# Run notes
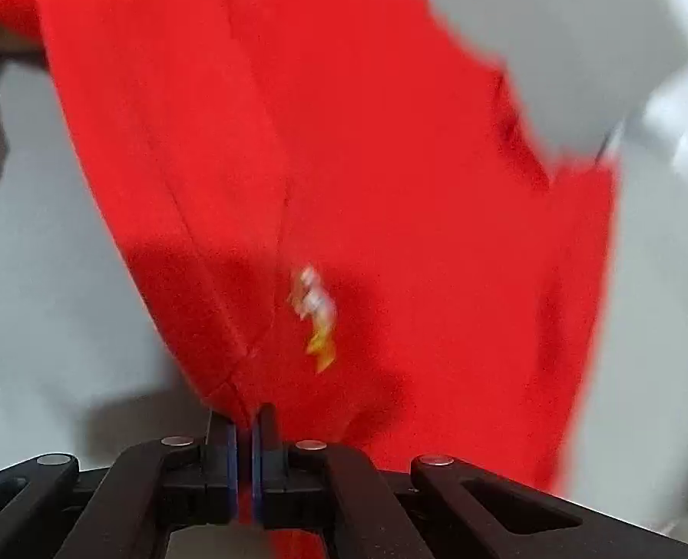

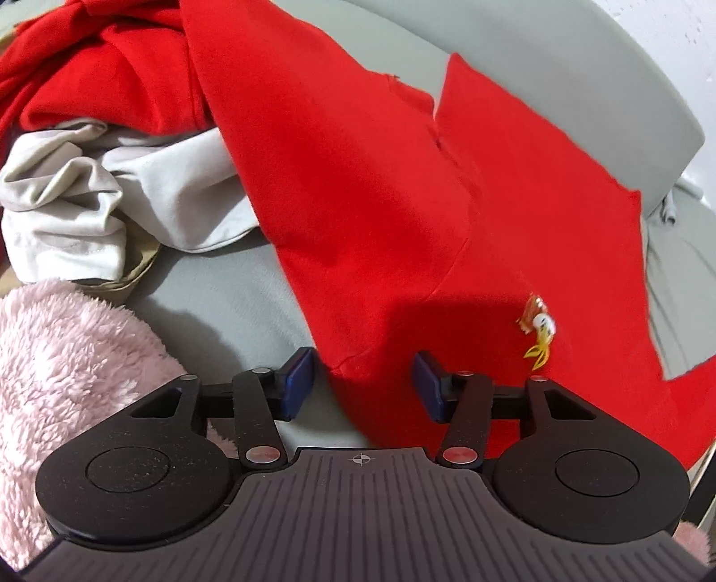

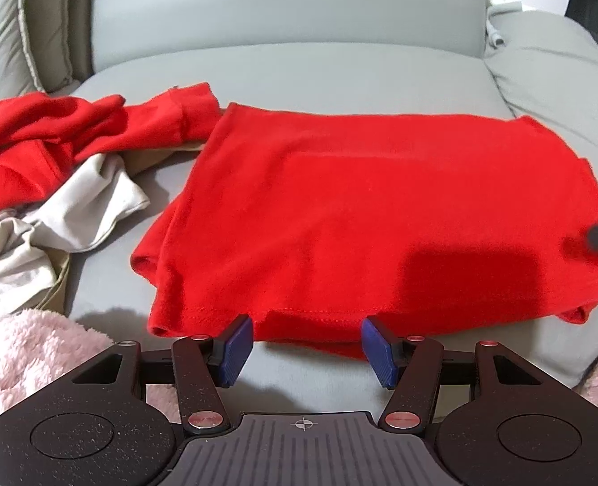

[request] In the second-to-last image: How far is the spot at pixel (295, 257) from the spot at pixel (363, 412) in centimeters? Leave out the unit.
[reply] 8.1
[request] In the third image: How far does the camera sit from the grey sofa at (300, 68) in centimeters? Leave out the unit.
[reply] 45.2
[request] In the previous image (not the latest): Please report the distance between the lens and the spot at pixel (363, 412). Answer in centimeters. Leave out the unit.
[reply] 15.3
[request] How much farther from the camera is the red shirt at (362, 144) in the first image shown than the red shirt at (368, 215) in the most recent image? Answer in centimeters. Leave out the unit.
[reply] 16.8
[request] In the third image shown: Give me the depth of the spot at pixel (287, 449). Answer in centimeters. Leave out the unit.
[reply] 5.3
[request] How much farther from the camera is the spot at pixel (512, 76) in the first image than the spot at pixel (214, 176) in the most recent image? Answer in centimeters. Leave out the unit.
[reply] 39.1
